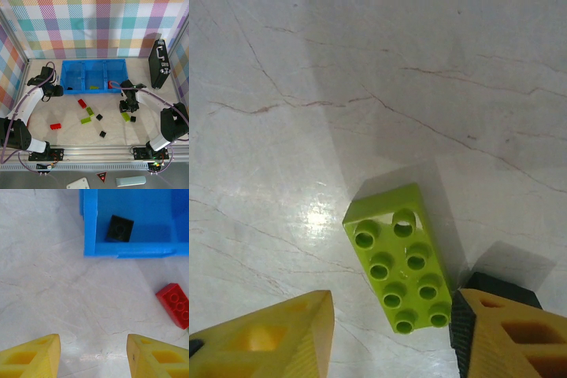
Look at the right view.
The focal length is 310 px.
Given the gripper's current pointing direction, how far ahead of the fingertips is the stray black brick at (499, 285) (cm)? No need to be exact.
roughly 4cm
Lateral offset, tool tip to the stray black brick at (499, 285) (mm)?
right by 49mm
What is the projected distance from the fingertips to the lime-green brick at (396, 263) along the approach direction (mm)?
roughly 35mm
